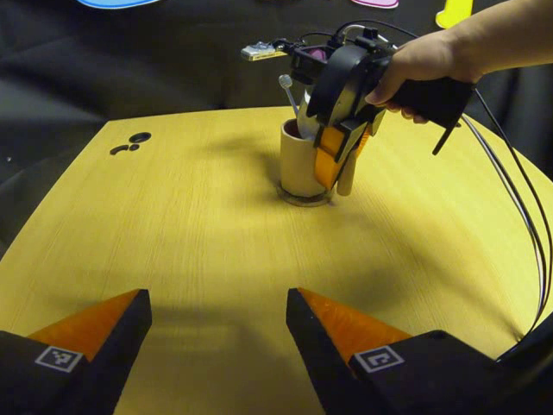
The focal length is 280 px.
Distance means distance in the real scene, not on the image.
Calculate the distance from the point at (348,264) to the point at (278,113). Somewhere around 18.7 in.
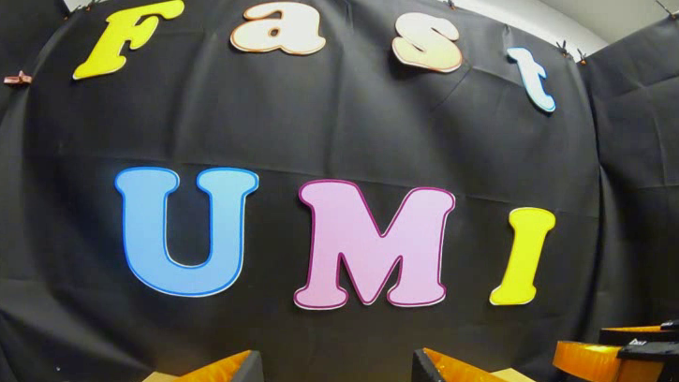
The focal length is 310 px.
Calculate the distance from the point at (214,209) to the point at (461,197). Somewhere around 22.1 in.
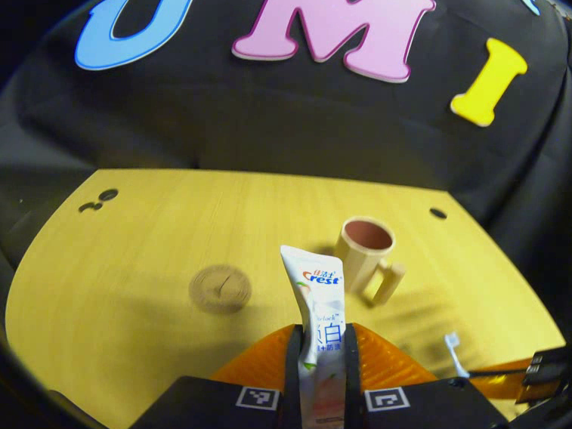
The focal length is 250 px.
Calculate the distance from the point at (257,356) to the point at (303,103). Somewhere around 19.3 in.
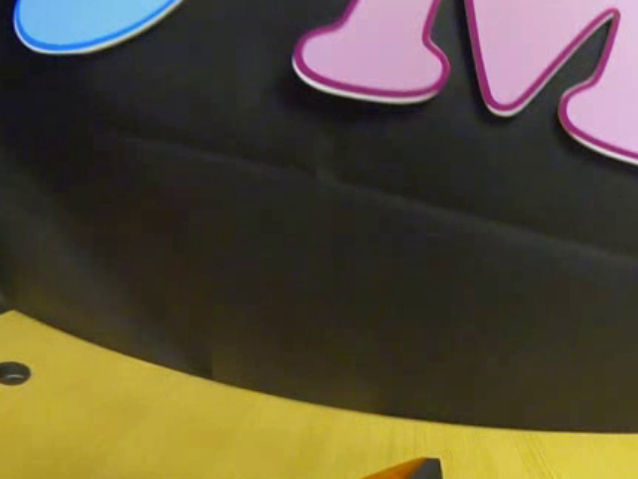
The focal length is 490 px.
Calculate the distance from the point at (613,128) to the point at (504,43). Somewhere around 4.7 in.
